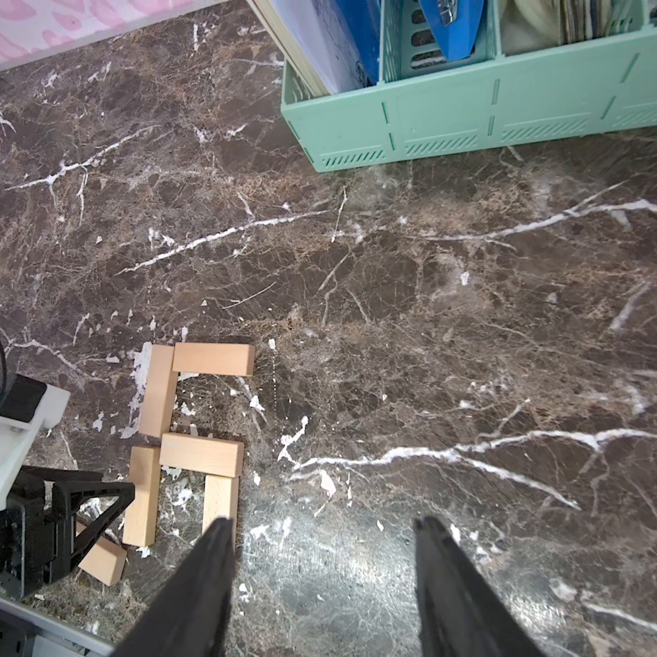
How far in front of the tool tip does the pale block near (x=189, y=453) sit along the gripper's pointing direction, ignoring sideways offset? About 21.5 centimetres.
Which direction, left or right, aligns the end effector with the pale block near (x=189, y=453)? Left.
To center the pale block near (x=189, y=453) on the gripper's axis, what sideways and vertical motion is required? Left by 13.5 centimetres, down by 18.0 centimetres.
